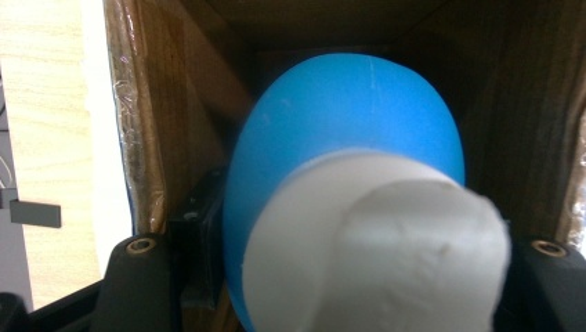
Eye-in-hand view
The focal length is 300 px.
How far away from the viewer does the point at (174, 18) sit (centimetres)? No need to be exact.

8 centimetres

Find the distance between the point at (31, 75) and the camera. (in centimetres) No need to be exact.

25 centimetres

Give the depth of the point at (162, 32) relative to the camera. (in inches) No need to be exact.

3 inches

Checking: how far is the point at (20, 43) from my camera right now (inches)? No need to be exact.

9 inches

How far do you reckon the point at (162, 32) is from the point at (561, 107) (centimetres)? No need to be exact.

9 centimetres

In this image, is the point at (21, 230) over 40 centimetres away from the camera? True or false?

false

